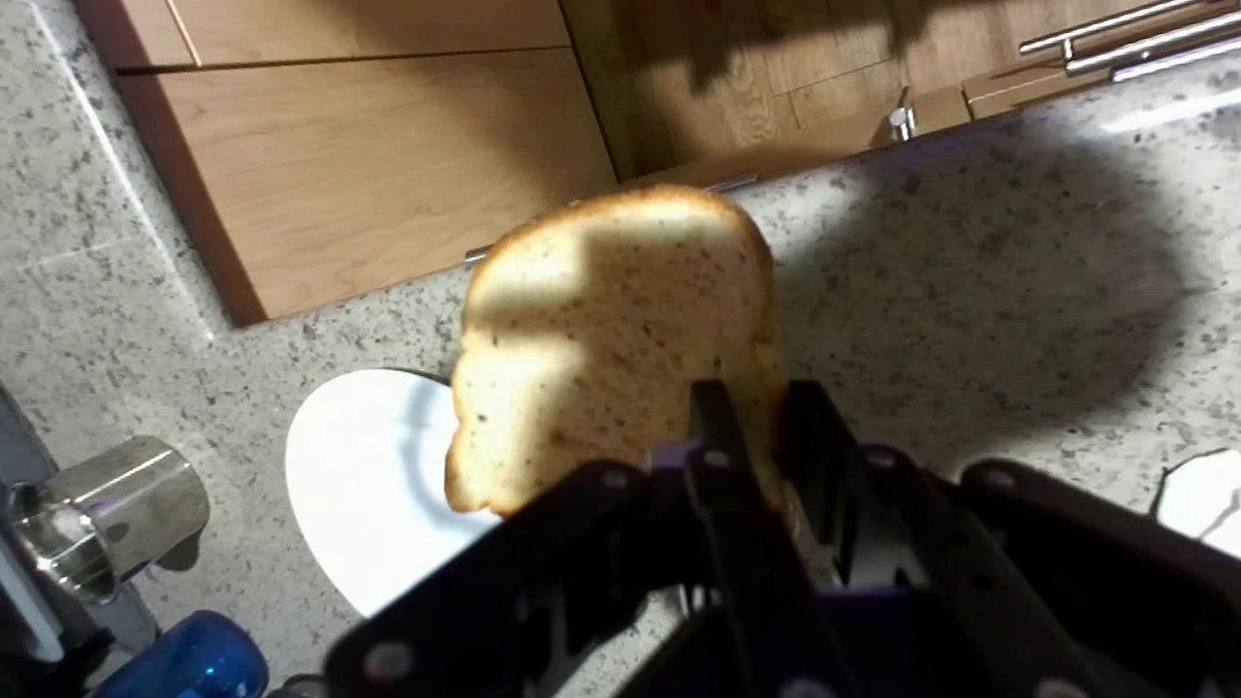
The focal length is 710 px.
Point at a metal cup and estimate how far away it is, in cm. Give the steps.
Location: (118, 507)
Opposite edges: (78, 465), (146, 564)
Size in the image = √((146 − 78)² + (564 − 465)²) = 120 px
Actual size ≈ 8.3 cm
Distance from the camera = focal length × actual size ÷ size in the image = 710 × 8.3 ÷ 120 = 49.1 cm
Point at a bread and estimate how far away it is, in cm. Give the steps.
Location: (618, 311)
Opposite edges: (462, 352), (771, 346)
Size in the image = √((771 − 462)² + (352 − 346)²) = 309 px
Actual size ≈ 8.1 cm
Distance from the camera = focal length × actual size ÷ size in the image = 710 × 8.1 ÷ 309 = 18.6 cm
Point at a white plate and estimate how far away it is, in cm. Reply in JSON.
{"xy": [381, 526], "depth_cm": 46.4}
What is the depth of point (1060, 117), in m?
0.26
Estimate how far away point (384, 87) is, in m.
0.72
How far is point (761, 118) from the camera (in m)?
1.16
